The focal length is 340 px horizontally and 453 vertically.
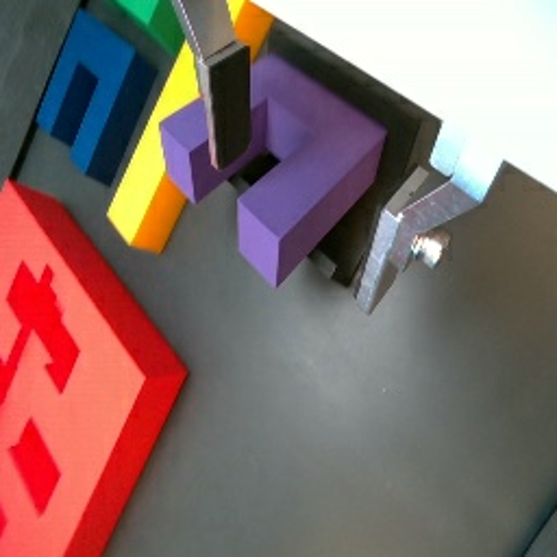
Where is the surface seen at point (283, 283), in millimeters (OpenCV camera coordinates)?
(9, 2, 264)

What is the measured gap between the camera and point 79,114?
0.365 meters

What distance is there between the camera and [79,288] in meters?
0.277

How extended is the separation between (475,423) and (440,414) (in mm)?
19

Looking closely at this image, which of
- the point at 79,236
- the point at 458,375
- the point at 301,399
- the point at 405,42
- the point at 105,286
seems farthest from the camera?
the point at 79,236

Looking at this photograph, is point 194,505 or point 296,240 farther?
point 194,505

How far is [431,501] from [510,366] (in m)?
0.078

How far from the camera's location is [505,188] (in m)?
0.211

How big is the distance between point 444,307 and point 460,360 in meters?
0.026

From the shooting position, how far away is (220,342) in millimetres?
282

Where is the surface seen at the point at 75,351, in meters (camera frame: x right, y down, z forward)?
(-0.188, 0.050, 0.322)

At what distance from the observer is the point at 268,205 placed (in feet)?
0.577

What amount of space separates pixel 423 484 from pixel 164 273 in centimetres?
24.1

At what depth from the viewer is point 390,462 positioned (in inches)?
8.78

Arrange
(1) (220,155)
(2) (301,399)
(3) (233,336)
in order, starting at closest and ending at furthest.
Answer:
(1) (220,155), (2) (301,399), (3) (233,336)

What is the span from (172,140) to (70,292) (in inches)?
6.03

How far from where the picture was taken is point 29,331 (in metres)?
0.313

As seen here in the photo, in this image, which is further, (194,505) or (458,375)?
(194,505)

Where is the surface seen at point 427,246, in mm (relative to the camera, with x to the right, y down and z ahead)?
(49, -8, 106)

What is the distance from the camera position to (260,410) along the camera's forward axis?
26.3 centimetres

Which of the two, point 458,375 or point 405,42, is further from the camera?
point 458,375

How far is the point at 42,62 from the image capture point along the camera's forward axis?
0.390m

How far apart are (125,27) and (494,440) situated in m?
0.433
